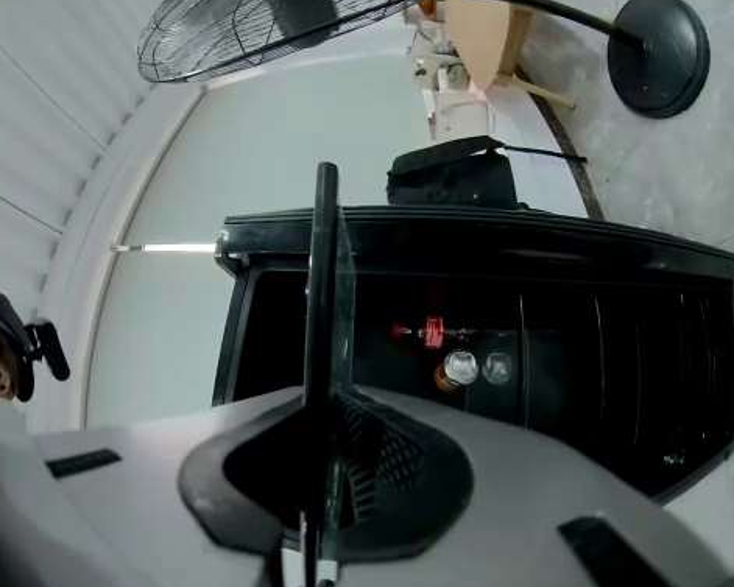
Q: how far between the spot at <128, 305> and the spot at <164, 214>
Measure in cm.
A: Roughly 62 centimeters in a straight line.
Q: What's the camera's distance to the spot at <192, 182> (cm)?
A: About 116 centimeters.
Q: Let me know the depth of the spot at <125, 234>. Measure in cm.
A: Estimated at 111 centimeters.
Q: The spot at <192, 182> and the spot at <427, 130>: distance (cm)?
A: It comes to 147 centimeters.
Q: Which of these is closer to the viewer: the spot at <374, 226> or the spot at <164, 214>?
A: The spot at <374, 226>, I think.
